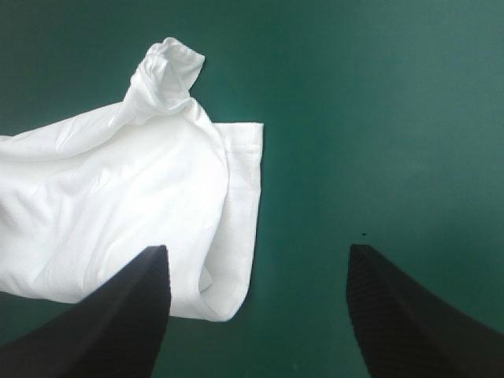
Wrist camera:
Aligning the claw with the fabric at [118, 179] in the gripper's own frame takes 11.1 cm left and 4.7 cm down.
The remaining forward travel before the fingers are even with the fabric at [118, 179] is 19.5 cm.
